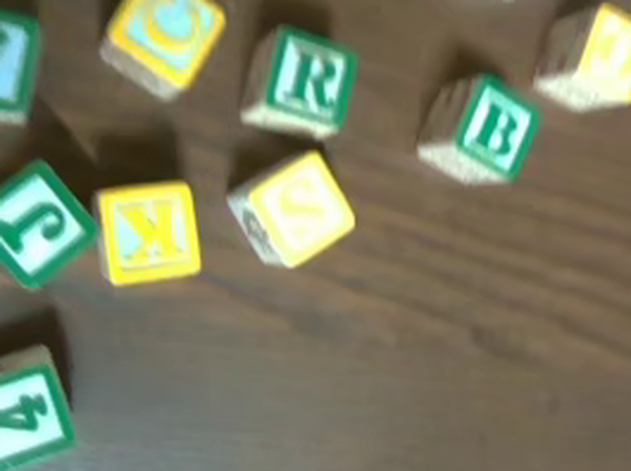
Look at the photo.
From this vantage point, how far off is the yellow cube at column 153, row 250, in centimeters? 25.4 centimetres.
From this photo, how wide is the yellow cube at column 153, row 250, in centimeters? 3.1 centimetres.
